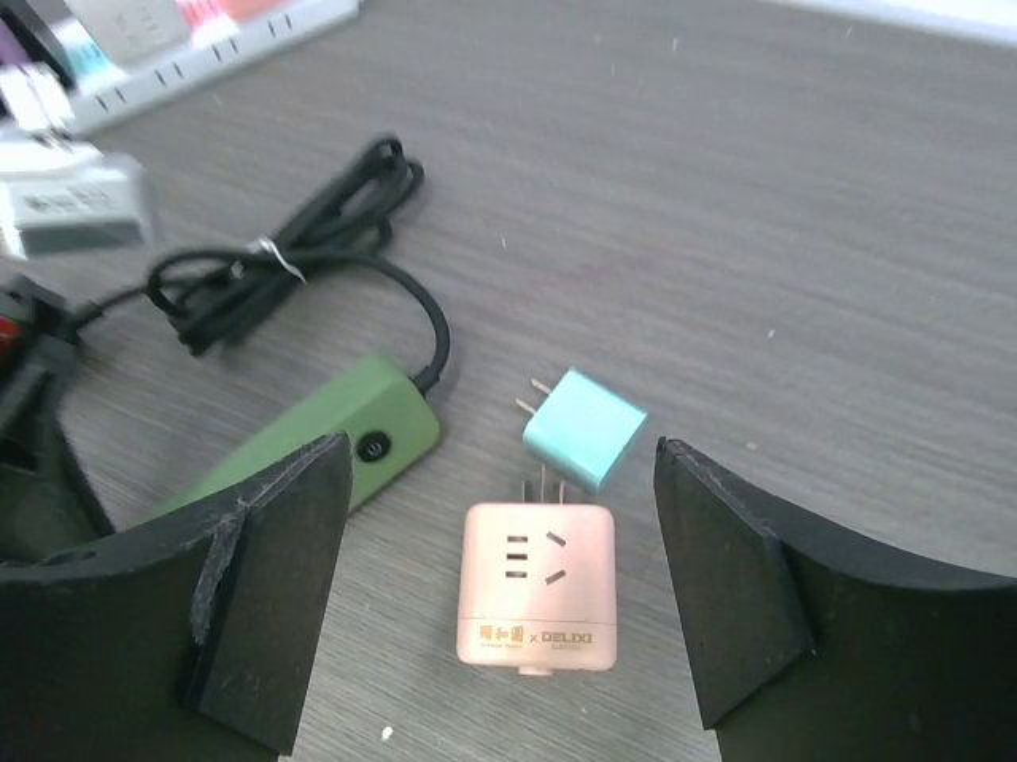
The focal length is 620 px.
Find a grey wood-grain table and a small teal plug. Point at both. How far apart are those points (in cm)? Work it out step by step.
Grey wood-grain table: at (828, 207), depth ≈ 35.1 cm
Small teal plug: at (585, 429), depth ≈ 27.6 cm
Difference in the image plane ≈ 19.0 cm
Depth difference = 35.1 - 27.6 = 7.5 cm
Total distance = √(difference in the image plane² + depth difference²) = √(19.0² + 7.5²) = 20.4 cm
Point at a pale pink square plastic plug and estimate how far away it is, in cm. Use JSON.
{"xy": [537, 584], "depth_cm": 22.0}
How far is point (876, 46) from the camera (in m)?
0.404
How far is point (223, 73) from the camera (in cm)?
44.4
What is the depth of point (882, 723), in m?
0.063
